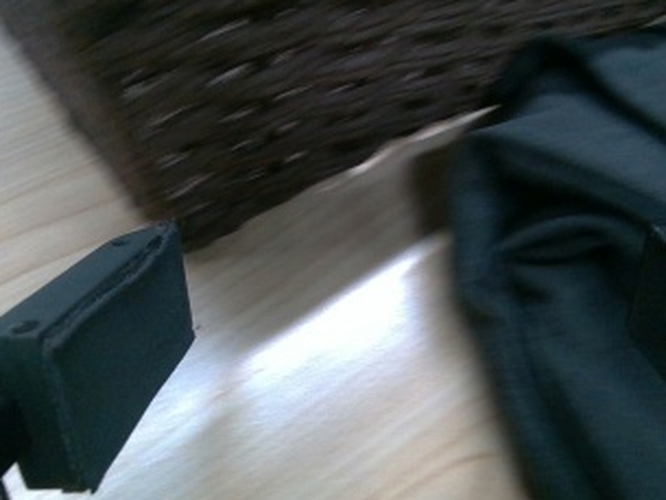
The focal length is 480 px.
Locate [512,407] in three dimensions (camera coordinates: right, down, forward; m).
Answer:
(0.047, 0.041, 0.119)

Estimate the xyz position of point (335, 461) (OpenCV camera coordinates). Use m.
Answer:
(0.001, 0.055, 0.122)

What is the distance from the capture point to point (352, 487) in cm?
11.9

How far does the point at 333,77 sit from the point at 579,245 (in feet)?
0.277

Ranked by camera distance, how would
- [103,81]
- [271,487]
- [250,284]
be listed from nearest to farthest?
1. [103,81]
2. [271,487]
3. [250,284]

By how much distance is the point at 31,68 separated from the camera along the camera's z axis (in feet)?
0.566

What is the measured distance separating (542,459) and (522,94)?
0.411ft

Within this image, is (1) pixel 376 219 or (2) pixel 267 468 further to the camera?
(1) pixel 376 219

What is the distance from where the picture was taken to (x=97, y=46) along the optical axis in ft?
0.281

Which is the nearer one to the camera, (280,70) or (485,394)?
(280,70)

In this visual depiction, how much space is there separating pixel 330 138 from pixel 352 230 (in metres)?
0.030

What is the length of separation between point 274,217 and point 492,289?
7.1cm

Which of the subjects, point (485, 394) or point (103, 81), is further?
point (485, 394)

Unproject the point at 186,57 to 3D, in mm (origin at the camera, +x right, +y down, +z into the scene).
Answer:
(-28, -37, 95)

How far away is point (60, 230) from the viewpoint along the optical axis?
0.148 metres

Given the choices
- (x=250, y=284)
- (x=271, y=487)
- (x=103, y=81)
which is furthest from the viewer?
(x=250, y=284)

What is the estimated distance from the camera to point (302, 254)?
148 mm

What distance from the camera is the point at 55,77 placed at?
0.448ft

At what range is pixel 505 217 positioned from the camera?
5.70 inches

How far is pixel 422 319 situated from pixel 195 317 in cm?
6.5

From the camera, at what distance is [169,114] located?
103 mm

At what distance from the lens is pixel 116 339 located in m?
0.075
